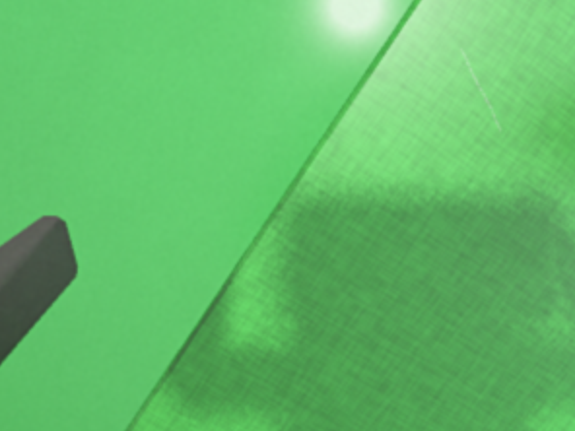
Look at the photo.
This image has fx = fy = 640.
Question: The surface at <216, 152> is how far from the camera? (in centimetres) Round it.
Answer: roughly 121 centimetres

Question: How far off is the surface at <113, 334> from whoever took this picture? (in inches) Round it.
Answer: roughly 53 inches

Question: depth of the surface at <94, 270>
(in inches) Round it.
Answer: roughly 51 inches

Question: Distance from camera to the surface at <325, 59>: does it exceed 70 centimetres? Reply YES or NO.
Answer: YES

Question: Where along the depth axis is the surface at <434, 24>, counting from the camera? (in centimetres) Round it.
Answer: roughly 26 centimetres

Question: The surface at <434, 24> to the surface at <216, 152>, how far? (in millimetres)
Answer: roughly 968 millimetres

